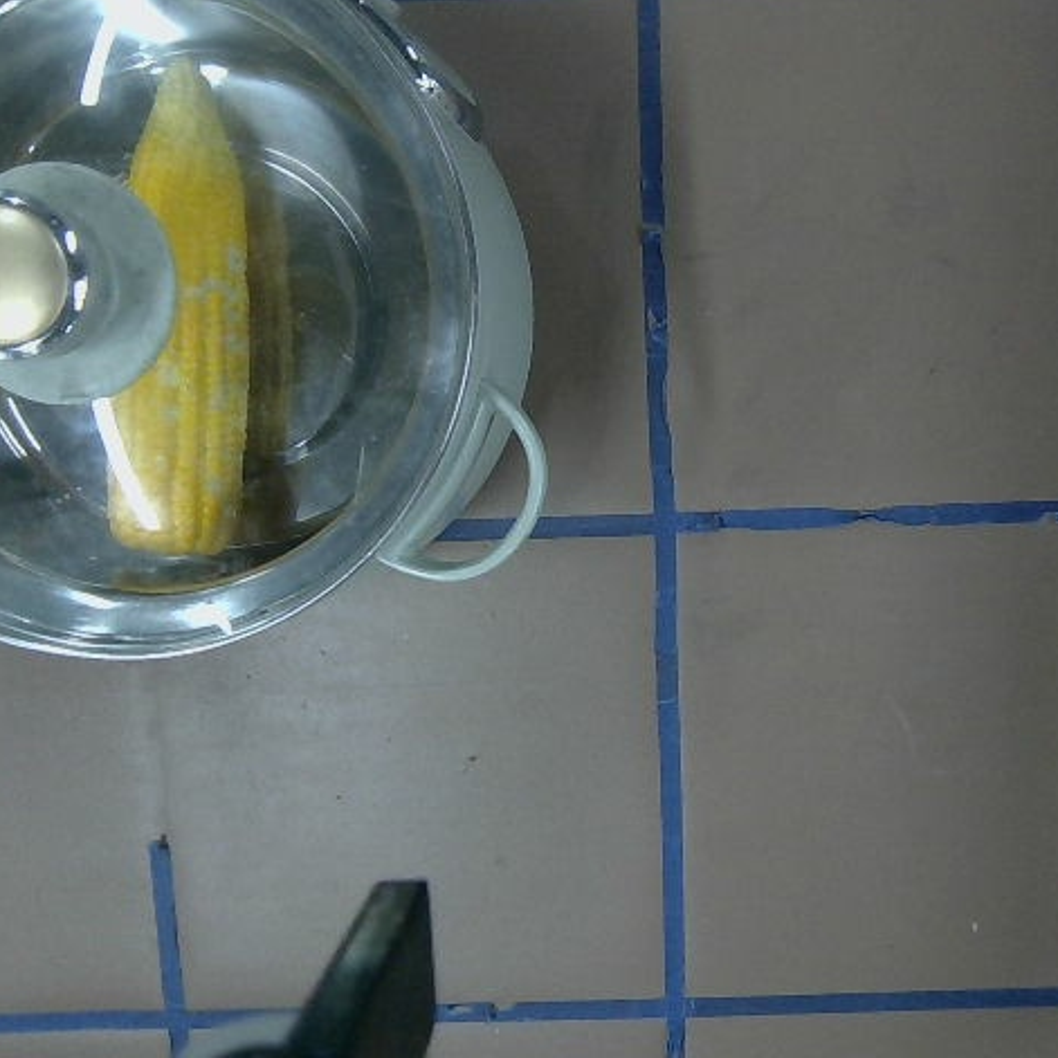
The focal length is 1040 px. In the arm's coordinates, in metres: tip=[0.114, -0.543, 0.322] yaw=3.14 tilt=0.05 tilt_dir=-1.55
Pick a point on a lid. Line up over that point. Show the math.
Lid: pixel (324, 162)
Going straight down, the gripper lands at: (694, 603)
Gap right in the picture ≈ -0.147 m
Gap up in the picture ≈ 0.190 m
Picture right, in the arm's axes = (cos(yaw), sin(yaw)) = (cos(3.14), sin(3.14)) = (-1.000, 0.002)
Picture up, in the arm's axes = (-sin(yaw), cos(yaw)) = (-0.002, -1.000)
Move = gap right × picture right + gap up × picture up = -0.147 × (-1.000, 0.002) + 0.190 × (-0.002, -1.000) = (0.147, -0.190) m
Goal = tip + move = (0.114, -0.543) + (0.147, -0.190) = (0.261, -0.733) m
Distance to move = √(0.147² + (-0.190)²) = 0.240 m
Lined up to begin with (within 0.02 m)? 0.240 ≥ 0.02, so no
